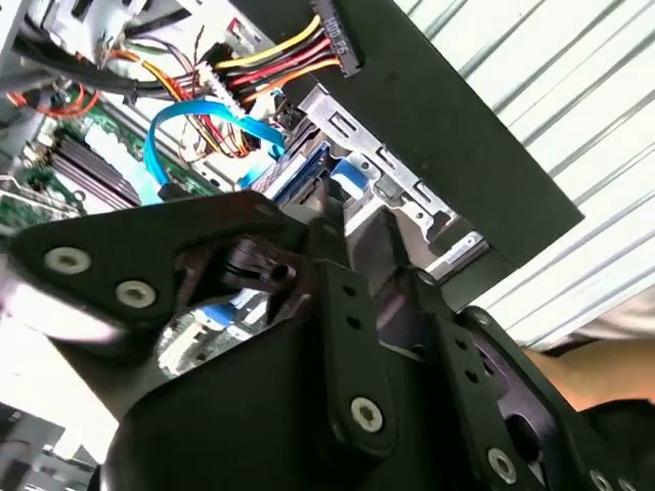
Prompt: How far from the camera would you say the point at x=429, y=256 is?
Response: Around 19.4 cm.

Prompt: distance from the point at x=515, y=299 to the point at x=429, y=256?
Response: Estimated: 26.9 cm.

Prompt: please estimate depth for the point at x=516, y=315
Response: Estimated at 42.5 cm.

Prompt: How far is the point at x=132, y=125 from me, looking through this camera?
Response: It's 31.9 cm away.

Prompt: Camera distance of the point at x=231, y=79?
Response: Maybe 14.5 cm.

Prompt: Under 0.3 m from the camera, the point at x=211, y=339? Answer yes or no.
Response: no

